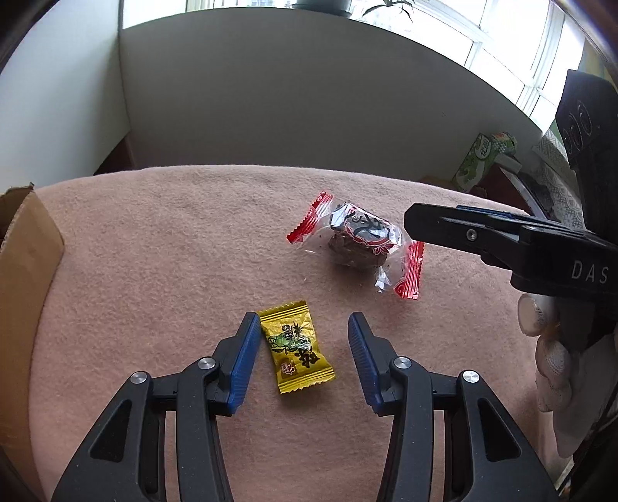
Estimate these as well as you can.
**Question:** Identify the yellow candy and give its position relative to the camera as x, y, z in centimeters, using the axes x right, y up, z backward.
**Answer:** (-0.4, -4.6, -10.8)

